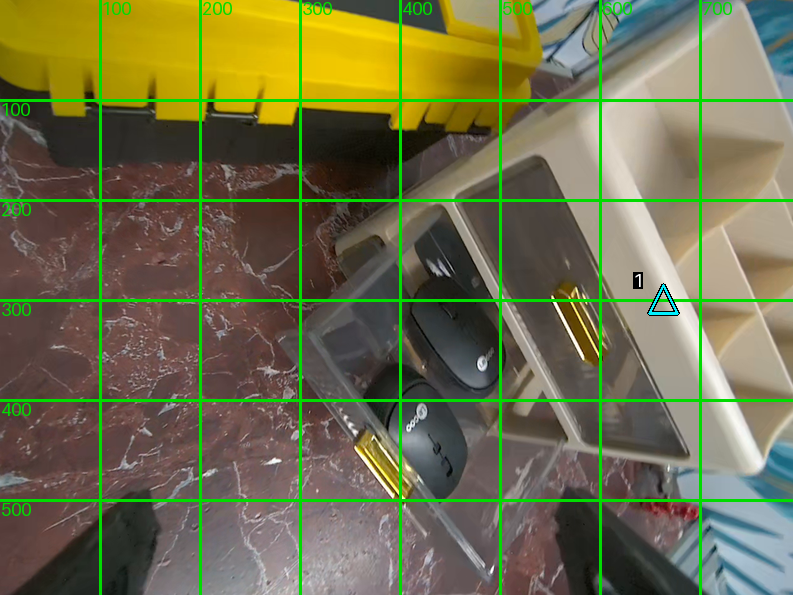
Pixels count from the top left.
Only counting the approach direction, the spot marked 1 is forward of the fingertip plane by 11 cm.
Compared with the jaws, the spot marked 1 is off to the right.
